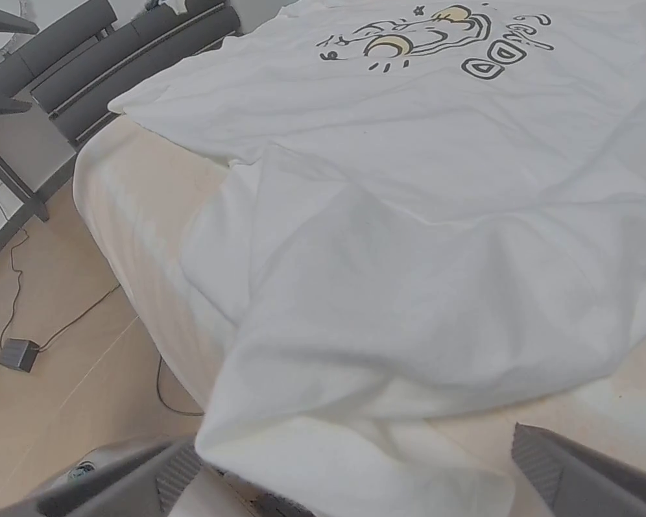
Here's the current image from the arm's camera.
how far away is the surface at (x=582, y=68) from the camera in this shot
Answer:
~19 centimetres
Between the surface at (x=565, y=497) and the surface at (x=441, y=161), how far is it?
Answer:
~15 centimetres
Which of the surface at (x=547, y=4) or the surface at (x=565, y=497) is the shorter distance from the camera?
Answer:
The surface at (x=565, y=497)
